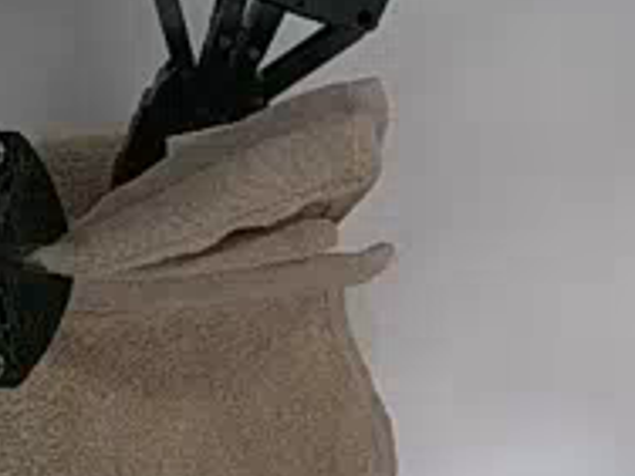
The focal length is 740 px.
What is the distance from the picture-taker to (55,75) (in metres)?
0.312

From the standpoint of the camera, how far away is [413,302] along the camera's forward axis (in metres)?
0.395

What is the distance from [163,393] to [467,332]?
0.593ft

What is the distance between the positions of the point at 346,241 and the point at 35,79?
0.540 feet

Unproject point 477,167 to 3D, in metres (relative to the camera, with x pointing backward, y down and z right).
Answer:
(-0.427, -0.041, 0.093)

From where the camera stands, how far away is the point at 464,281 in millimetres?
415

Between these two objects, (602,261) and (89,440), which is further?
(602,261)

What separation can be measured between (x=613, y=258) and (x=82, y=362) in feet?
1.129

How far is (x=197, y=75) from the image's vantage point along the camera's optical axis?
26.7cm

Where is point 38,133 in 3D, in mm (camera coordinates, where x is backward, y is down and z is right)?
(-305, -44, -116)

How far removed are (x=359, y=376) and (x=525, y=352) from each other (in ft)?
0.393

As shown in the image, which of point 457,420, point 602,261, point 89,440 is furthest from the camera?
point 602,261

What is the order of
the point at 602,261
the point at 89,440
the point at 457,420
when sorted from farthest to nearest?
1. the point at 602,261
2. the point at 457,420
3. the point at 89,440

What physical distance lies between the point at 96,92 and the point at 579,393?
331mm

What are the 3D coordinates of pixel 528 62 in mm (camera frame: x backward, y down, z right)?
(-456, -109, 130)

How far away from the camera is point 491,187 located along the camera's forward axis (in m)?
0.430

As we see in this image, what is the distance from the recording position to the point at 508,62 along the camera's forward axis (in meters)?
0.447

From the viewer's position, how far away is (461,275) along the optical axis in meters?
0.413

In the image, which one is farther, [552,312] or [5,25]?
[552,312]

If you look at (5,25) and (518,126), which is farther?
(518,126)

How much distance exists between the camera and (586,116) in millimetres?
478

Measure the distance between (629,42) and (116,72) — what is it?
36.0cm

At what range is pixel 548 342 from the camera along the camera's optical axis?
44.2 cm
